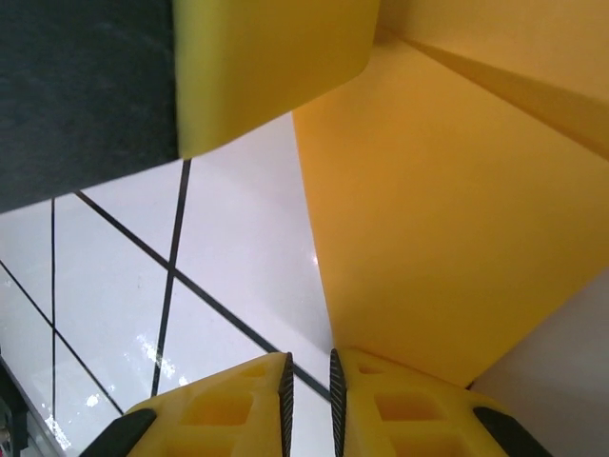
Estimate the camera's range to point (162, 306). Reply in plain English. The depth is 148 millimetres.
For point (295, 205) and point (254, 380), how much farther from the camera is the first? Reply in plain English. It's 26 millimetres deeper.
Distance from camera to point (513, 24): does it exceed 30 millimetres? yep
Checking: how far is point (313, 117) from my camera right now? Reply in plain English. I'd say 90 millimetres.
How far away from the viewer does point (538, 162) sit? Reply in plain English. Roughly 65 millimetres from the viewpoint.
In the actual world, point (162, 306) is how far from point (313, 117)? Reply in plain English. 100 millimetres or so.
